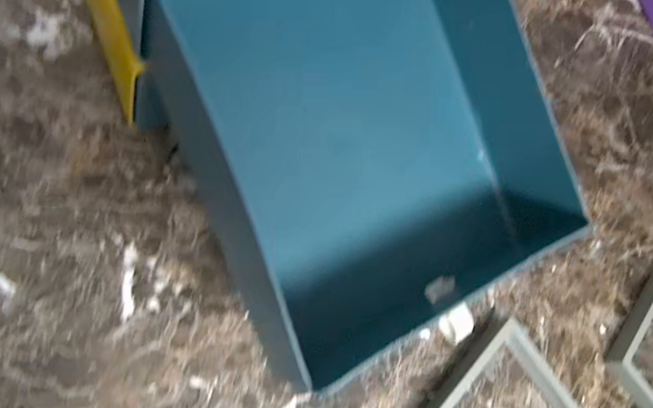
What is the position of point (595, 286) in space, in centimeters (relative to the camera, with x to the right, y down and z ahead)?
(23.5, 6.7, 44.1)

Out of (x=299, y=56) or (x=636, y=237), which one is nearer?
(x=299, y=56)

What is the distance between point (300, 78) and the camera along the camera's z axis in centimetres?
29.8

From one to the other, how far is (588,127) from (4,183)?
455 mm

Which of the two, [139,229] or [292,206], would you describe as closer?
[292,206]

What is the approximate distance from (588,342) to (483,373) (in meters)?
0.11

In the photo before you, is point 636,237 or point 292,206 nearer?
point 292,206

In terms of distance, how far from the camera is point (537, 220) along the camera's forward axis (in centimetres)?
31.7

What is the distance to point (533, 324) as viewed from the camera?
0.41 m

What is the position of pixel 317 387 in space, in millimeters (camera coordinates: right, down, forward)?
(-3, 71, 218)

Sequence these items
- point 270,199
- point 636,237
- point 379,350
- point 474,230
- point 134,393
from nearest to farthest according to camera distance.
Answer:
1. point 379,350
2. point 270,199
3. point 134,393
4. point 474,230
5. point 636,237

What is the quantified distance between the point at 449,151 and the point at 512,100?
46 mm

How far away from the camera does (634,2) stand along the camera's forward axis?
0.57 meters

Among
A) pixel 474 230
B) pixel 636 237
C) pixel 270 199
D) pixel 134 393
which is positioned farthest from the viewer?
pixel 636 237

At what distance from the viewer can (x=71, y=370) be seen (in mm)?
297

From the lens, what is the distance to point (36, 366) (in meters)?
0.29

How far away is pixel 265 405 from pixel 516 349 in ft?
0.63

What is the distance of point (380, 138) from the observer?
31.2cm

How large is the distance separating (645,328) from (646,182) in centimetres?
14.6

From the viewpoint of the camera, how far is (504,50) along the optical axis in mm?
306

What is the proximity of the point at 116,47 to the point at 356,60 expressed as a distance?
0.12 meters

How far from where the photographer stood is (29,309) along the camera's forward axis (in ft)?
0.98

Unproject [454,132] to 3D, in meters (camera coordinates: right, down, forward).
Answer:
(0.081, -0.041, 0.333)
